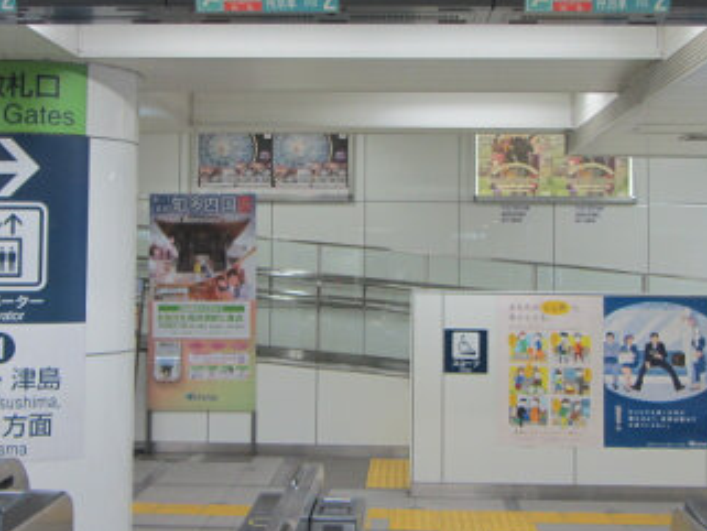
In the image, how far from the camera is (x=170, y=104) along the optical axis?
773cm

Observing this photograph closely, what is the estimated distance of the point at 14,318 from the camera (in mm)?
4975

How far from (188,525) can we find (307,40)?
3.59 m

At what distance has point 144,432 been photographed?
9.43 meters

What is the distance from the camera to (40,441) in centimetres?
503

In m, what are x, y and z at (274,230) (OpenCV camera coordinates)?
(-0.86, -0.39, 10.63)

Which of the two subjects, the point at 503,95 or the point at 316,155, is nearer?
the point at 503,95

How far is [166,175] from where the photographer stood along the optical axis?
10.6 meters

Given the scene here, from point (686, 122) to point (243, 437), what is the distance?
17.2ft

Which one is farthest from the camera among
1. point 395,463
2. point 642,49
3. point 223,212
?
point 395,463

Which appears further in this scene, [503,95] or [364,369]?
[364,369]

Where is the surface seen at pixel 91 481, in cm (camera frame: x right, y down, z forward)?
(-136, 111, 516)

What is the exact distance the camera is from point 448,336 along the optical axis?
791cm

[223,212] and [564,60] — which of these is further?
[223,212]

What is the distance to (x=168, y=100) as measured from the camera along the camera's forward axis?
7.67 m

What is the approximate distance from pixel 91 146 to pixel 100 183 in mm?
203

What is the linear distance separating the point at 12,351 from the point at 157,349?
2516 mm

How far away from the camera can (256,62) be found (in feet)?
16.6

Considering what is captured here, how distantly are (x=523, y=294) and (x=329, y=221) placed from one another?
331cm

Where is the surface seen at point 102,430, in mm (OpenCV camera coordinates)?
(-1314, 858, 5200)

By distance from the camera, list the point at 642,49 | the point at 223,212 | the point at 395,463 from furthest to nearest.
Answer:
the point at 395,463, the point at 223,212, the point at 642,49

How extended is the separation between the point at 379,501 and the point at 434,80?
11.5ft

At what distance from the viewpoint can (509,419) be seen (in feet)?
25.9
